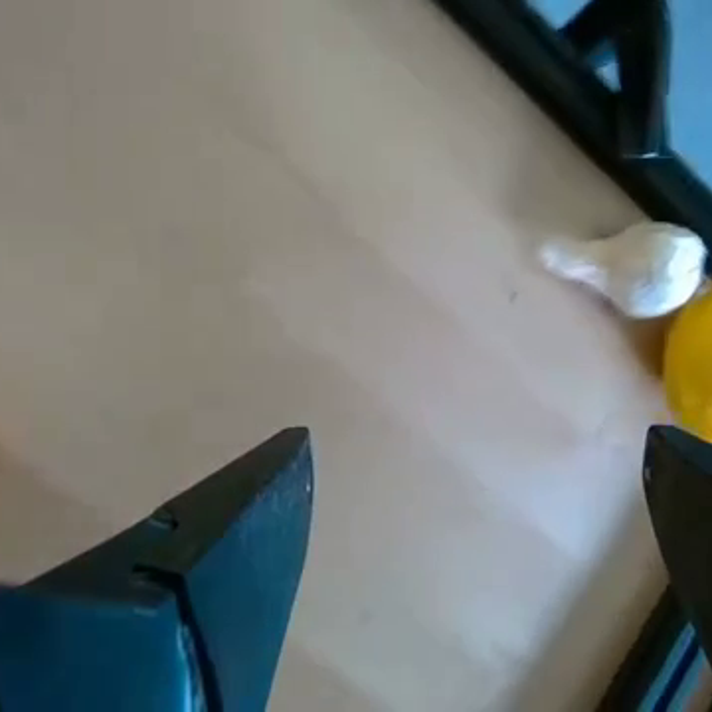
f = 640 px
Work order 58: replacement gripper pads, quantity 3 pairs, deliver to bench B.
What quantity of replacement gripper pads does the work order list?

3 pairs

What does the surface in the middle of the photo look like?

It is a plain, light tan surface with faint creases and soft shadows.

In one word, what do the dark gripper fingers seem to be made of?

Plastic

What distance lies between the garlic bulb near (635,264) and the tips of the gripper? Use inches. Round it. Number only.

7

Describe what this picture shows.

Dark gripper fingers reach over a tan surface, with a white bulb-shaped object, part of a rounded yellow object and a black frame near the right side.

